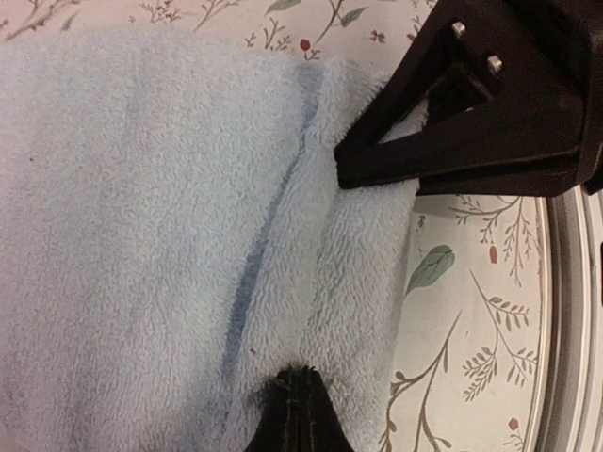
**how far do the fingers have to go forward to get to the towel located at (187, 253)
[cm] Roughly is fine.**
2

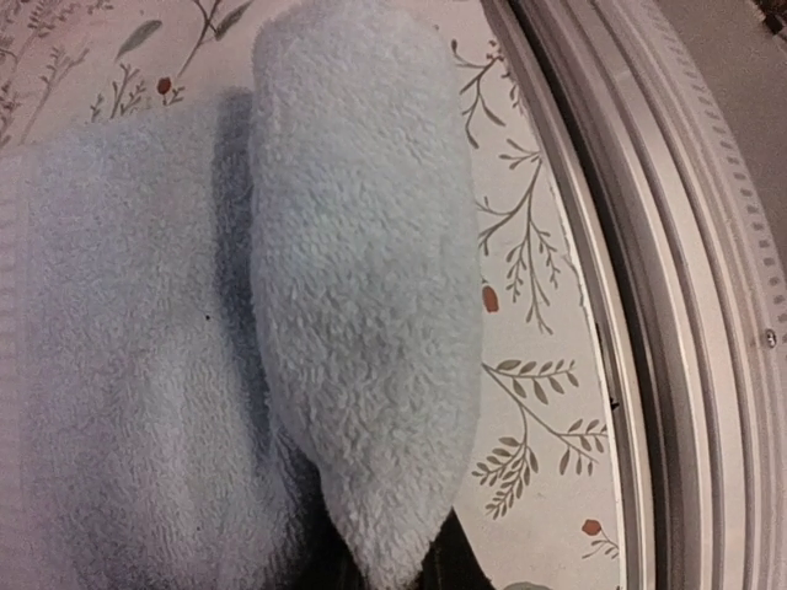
**how far do the fingers have to go forward to get to the towel located at (201, 255)
[cm] Roughly is fine.**
3

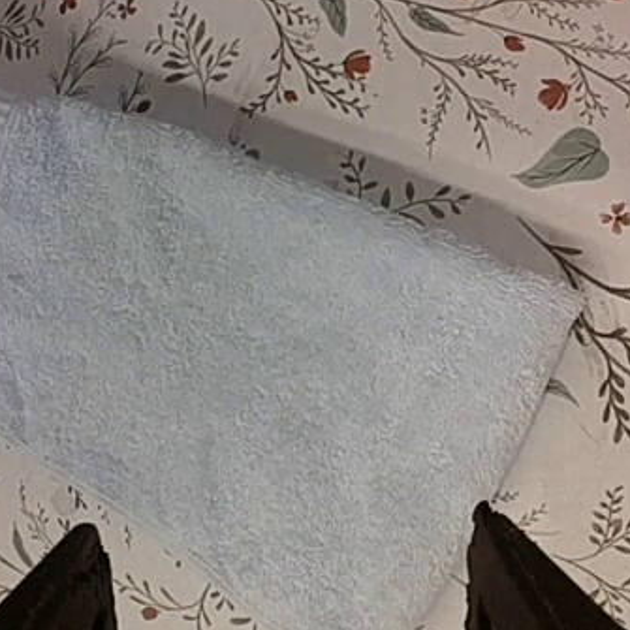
**how far do the fingers have to go forward to get to the towel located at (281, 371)
[cm] Roughly is fine.**
13

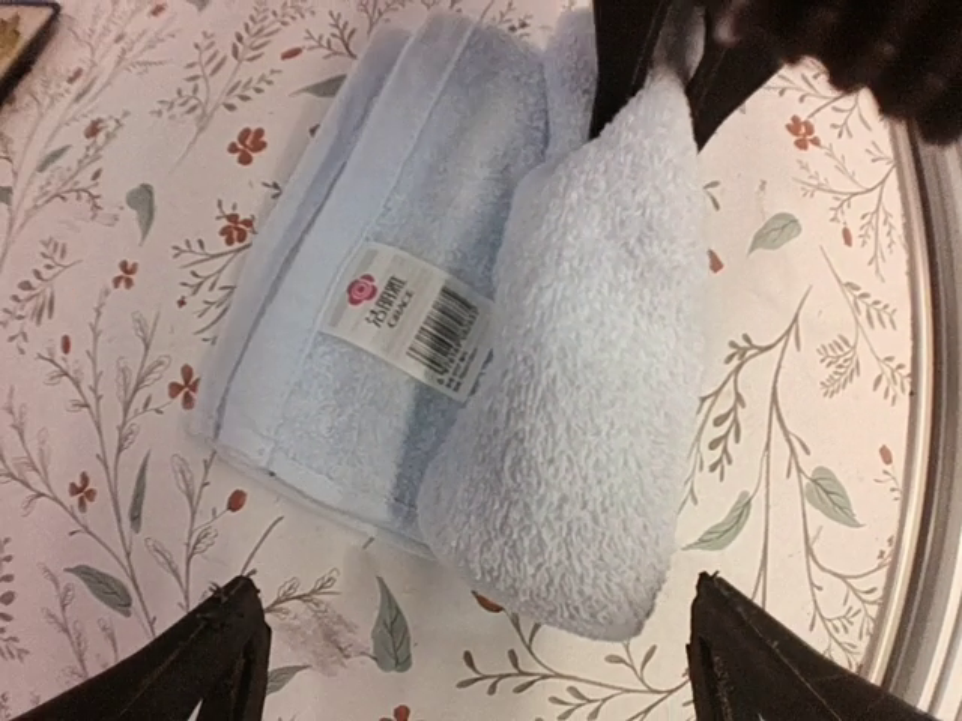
**how far do the fingers have to go forward to get to the white sewn label
[cm] Roughly is fine.**
8

